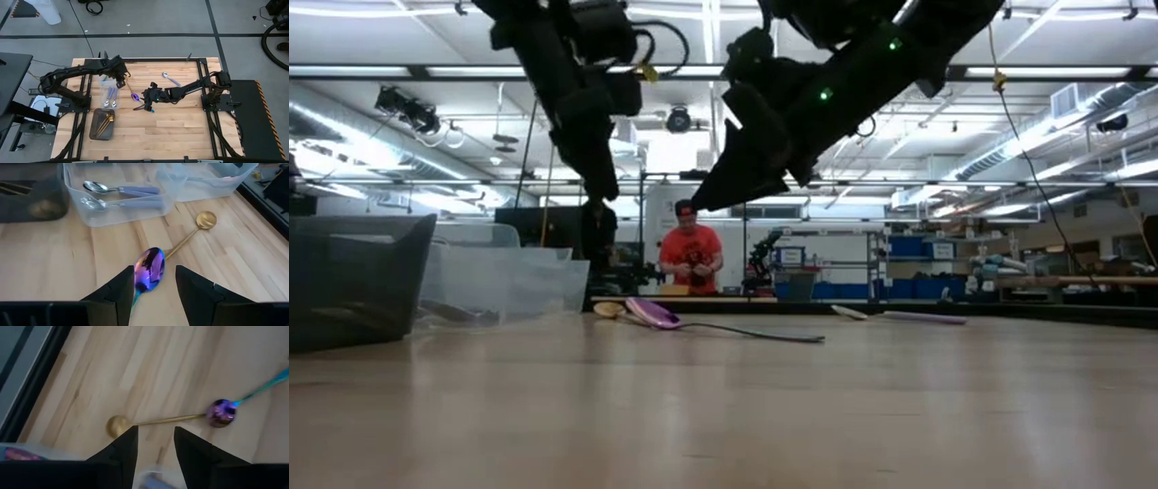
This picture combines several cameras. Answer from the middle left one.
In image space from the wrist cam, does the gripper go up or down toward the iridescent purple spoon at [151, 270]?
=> down
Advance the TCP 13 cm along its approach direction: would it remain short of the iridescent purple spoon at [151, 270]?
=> no
